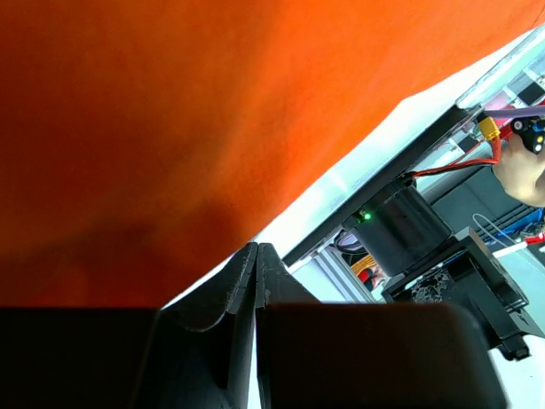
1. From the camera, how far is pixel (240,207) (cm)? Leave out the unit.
13.2
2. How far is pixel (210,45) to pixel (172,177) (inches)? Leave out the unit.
1.5
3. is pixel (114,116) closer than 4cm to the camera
no
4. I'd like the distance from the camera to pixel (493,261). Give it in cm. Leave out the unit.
24.8
